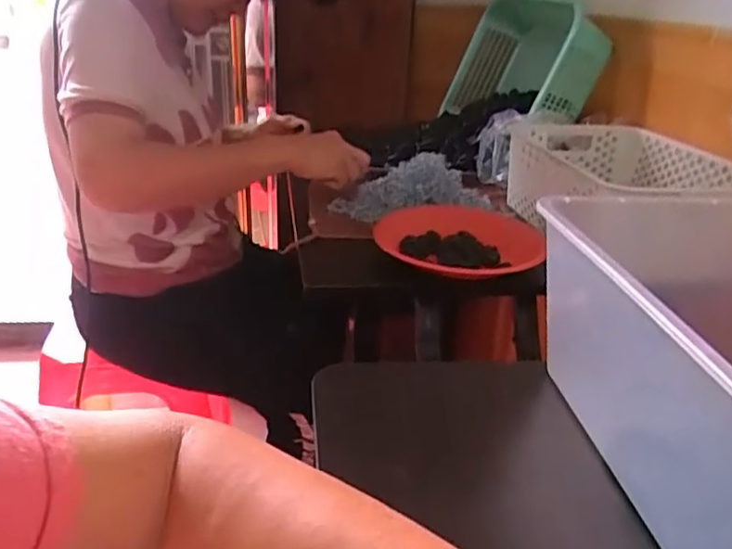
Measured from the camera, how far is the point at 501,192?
97.4 centimetres

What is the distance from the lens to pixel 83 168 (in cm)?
80.0

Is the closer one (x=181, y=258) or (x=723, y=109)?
(x=723, y=109)

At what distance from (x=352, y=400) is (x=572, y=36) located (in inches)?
29.31

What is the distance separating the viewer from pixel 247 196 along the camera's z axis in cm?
125.9

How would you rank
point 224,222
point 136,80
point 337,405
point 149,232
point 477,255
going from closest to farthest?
point 337,405 < point 477,255 < point 136,80 < point 149,232 < point 224,222

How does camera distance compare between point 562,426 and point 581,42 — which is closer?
point 562,426

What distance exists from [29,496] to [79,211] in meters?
0.76

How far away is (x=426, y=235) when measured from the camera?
77.3 cm

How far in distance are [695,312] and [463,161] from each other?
1.474ft

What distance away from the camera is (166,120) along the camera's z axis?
0.88 metres

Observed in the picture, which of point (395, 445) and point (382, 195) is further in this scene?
point (382, 195)

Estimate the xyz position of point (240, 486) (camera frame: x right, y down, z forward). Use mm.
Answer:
(-53, 89, 259)

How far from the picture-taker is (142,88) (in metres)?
0.84

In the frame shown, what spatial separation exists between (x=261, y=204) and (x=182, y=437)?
1638 millimetres

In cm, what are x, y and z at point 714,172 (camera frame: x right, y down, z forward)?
(41.7, -12.2, 76.9)

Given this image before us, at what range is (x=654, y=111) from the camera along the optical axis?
930mm

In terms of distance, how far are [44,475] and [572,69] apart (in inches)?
38.94

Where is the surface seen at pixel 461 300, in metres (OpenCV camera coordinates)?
(0.121, 0.032, 0.800)

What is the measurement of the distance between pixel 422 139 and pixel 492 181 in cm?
23.4

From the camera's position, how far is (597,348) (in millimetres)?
503

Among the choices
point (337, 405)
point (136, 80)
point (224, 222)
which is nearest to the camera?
point (337, 405)

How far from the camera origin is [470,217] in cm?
80.2
